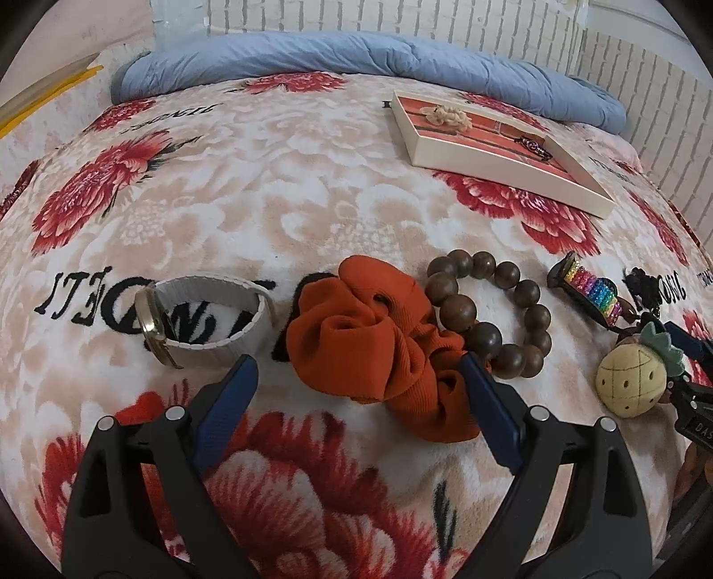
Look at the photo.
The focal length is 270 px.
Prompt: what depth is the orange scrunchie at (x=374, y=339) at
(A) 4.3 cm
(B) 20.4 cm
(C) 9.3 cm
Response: (C)

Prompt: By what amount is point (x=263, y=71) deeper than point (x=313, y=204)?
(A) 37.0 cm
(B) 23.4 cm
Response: (A)

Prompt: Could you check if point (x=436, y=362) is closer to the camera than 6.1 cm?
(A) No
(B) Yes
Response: (A)

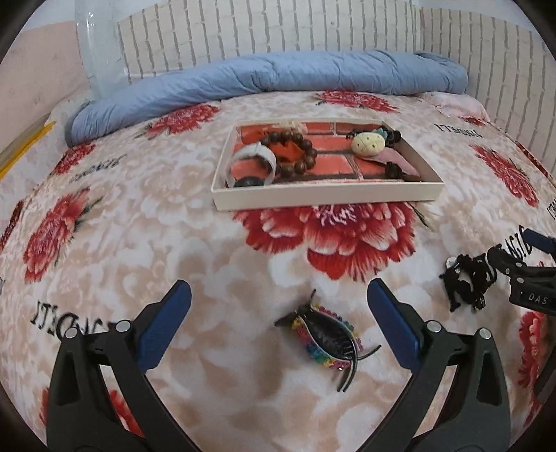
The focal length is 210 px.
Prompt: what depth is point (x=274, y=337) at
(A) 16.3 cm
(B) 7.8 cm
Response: (A)

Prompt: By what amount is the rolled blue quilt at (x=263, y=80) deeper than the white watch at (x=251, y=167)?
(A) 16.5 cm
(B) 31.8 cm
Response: (B)

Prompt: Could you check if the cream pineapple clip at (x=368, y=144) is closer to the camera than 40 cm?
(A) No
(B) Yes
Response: (B)

